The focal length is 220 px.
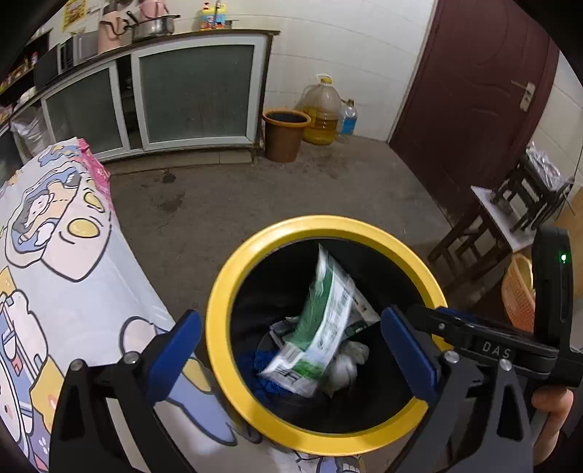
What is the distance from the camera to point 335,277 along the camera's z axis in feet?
0.98

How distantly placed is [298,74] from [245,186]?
94.8cm

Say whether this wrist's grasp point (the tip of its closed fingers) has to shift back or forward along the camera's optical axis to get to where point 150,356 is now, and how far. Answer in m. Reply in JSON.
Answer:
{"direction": "back", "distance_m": 0.064}

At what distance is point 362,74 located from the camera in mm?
1214

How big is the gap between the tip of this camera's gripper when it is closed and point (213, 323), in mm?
91

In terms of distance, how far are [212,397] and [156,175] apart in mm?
1211

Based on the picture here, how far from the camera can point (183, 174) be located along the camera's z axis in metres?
1.04

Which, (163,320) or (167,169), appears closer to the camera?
(163,320)

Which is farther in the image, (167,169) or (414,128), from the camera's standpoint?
(414,128)

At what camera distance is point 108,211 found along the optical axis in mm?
263

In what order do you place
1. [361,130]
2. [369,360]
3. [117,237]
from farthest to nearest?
[361,130] → [369,360] → [117,237]

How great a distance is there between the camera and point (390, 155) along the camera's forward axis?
5.111 feet

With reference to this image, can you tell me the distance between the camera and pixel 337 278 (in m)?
0.30

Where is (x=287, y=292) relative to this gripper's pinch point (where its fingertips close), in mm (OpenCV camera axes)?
(-5, 33, 200)

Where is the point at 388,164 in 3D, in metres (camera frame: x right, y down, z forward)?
(0.718, -0.616, 1.460)

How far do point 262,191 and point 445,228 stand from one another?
1.08m

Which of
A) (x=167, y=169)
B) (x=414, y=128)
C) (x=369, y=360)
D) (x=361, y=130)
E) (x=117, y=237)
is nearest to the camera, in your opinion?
(x=117, y=237)

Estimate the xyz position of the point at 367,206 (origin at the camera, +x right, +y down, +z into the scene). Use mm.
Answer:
(389, -212, 1094)

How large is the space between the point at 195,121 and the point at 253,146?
0.33 meters

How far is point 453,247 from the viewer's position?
1010 mm

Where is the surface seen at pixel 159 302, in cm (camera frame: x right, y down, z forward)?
(-15.7, 6.5, 22.9)

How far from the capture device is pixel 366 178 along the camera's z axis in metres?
1.26

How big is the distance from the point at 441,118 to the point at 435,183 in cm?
47.4

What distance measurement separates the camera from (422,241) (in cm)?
101.1

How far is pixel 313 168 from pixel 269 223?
0.52 m

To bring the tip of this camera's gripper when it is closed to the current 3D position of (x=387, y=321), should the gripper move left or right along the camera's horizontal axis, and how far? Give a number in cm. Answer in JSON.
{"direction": "right", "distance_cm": 4.8}

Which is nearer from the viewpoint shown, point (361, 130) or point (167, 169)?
point (167, 169)
